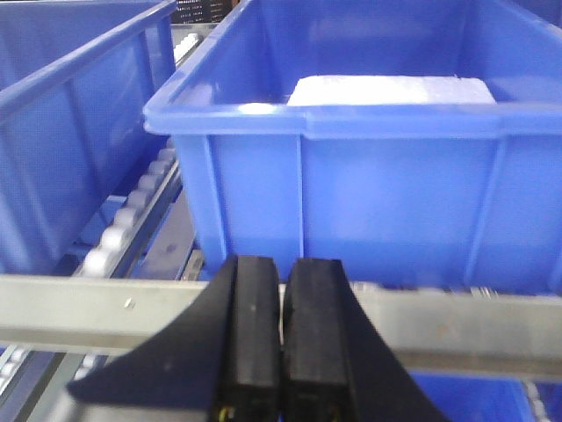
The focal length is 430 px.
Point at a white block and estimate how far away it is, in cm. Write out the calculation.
Position in the image: (391, 90)
Opposite edges: (293, 91), (487, 88)
Span in the image = sqrt((487 - 293)^2 + (91 - 88)^2) = 194 px
Actual span: about 23.7 cm
Distance = focal length * actual span / span in the image = 430 * 23.7 / 194 = 52.5 cm
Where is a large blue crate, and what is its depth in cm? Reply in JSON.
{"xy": [369, 167], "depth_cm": 31.7}
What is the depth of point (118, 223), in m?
0.476
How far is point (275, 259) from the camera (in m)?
0.385
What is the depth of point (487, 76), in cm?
56.4
